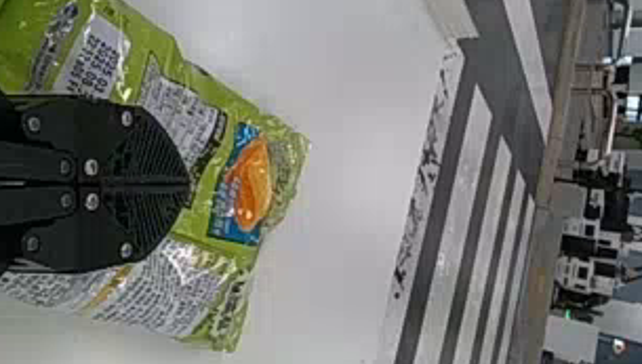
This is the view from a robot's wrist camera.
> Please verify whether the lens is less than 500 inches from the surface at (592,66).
Yes.
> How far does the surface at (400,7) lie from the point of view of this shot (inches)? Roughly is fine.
21 inches.
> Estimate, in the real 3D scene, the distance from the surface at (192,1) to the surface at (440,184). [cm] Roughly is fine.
274 centimetres.
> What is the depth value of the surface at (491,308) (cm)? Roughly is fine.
451 centimetres.
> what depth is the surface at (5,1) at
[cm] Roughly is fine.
19 centimetres.
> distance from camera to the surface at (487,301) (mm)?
4365 millimetres.
